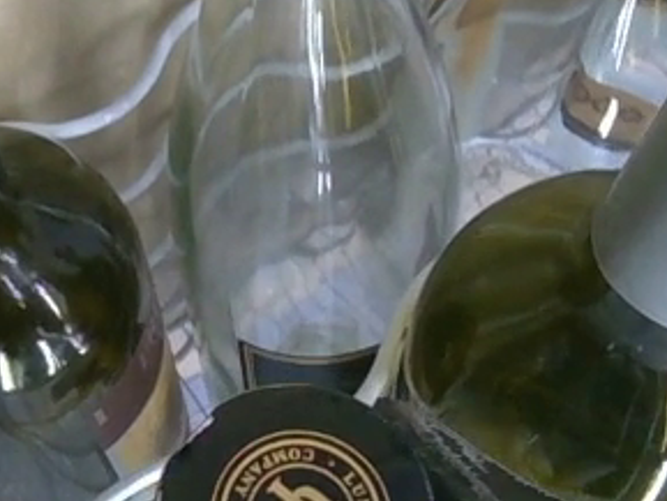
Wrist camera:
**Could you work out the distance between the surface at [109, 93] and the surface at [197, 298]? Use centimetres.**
roughly 6.3 cm

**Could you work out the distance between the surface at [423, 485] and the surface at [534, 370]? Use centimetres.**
roughly 6.8 cm

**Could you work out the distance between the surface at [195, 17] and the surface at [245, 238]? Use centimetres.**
roughly 5.7 cm

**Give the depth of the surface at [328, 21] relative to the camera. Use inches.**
The depth is 8.7 in.

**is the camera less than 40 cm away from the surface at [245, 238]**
Yes.

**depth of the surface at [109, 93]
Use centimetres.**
Depth: 26.5 cm.

